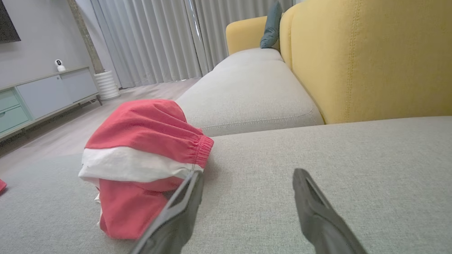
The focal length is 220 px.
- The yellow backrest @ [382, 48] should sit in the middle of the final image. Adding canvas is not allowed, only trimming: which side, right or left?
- Left
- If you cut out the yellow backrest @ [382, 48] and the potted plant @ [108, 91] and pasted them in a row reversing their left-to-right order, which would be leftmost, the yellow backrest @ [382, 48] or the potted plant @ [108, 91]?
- The yellow backrest
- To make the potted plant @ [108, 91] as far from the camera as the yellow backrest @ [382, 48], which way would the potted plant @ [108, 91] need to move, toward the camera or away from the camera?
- Toward the camera
